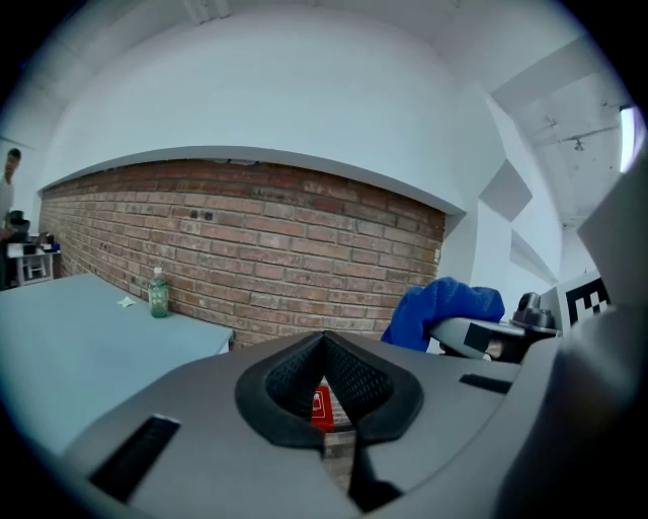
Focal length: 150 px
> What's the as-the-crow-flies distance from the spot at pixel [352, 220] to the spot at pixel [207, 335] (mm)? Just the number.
732
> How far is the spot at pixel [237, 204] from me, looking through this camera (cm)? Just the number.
52.9
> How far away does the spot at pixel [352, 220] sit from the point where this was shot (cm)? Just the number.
59.8
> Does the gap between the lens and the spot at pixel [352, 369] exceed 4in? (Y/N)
N
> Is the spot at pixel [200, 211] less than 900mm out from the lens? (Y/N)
Y
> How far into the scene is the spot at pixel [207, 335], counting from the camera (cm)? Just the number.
46.6
